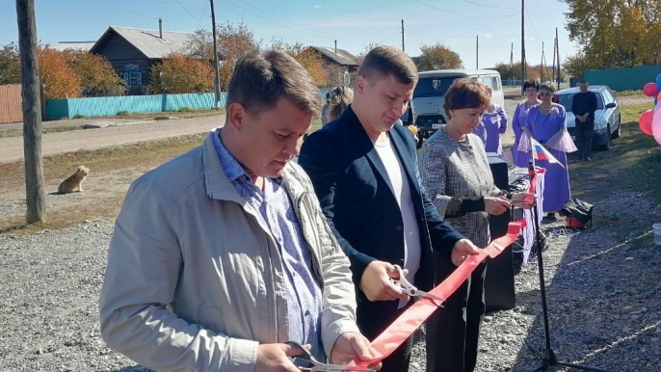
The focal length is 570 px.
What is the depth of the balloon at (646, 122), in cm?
475.4
